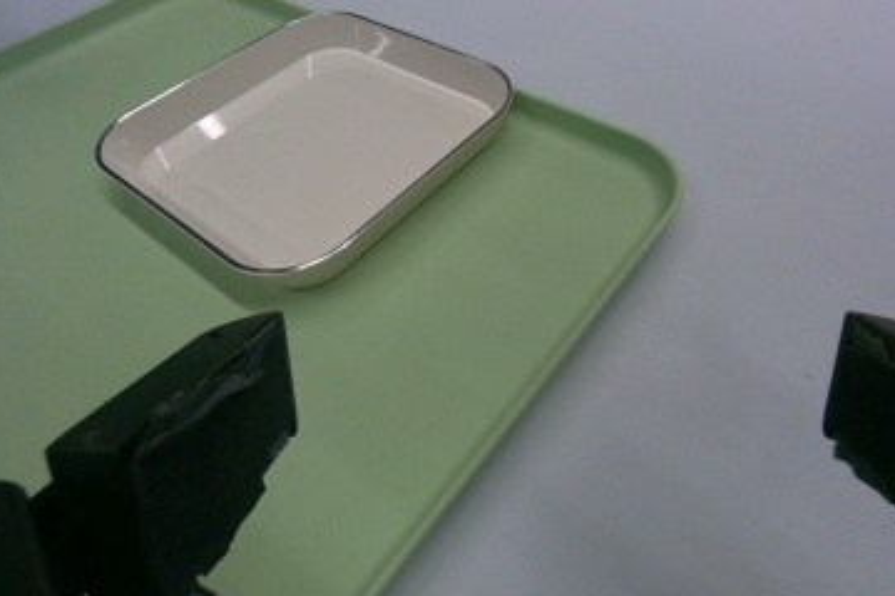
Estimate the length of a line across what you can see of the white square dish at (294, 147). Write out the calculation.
Real span ≈ 14.8 cm
Edge pixels: (188, 231), (411, 37)
Span in pixels = sqrt((411 - 188)^2 + (231 - 37)^2) = 296 px
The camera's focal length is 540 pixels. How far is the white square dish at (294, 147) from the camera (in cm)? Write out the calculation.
Distance = focal length * real span / span in pixels = 540 * 14.8 / 296 = 27.0 cm
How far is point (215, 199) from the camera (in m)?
0.242
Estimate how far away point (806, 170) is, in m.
0.237
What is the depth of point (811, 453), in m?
0.165
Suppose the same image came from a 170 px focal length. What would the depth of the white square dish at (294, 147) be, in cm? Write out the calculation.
Distance = focal length * real span / span in pixels = 170 * 14.8 / 296 = 8.5 cm
